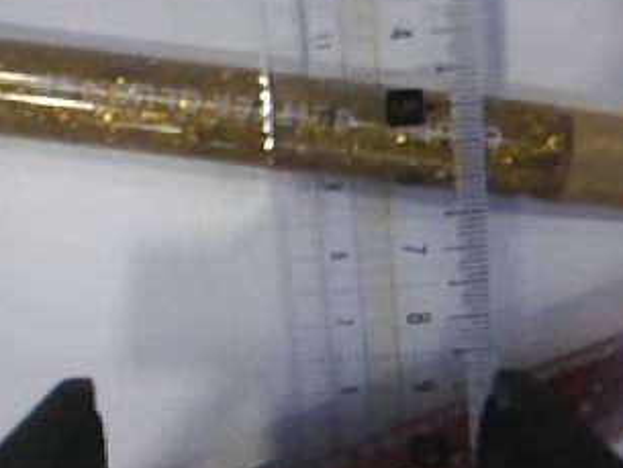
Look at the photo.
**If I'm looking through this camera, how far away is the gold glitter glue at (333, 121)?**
approx. 14.2 cm

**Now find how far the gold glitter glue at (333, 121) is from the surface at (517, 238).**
approx. 3.5 cm

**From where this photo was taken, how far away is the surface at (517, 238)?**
approx. 15.5 cm

